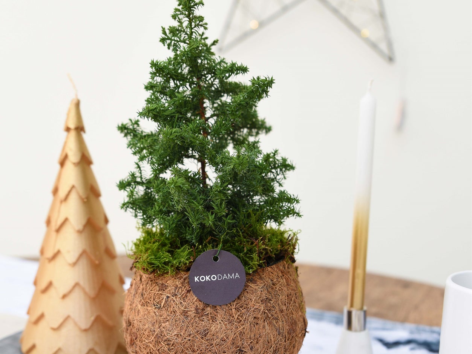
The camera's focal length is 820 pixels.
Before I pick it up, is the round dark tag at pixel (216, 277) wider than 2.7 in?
no
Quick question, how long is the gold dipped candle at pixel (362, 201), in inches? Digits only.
6.8
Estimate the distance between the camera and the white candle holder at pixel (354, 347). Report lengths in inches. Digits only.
25.4
